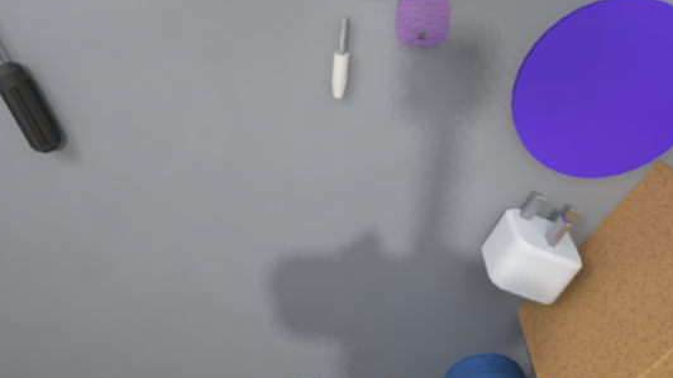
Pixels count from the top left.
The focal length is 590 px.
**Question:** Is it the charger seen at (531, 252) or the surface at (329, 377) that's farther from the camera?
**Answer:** The surface at (329, 377).

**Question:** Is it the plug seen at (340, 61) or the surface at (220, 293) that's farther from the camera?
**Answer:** The surface at (220, 293).

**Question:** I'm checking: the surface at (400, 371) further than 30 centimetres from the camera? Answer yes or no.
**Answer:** Yes.

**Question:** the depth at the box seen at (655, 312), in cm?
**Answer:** 27.8 centimetres.

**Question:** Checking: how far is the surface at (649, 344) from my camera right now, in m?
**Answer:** 0.273 metres.

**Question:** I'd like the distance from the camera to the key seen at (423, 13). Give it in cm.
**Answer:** 28.2 centimetres.

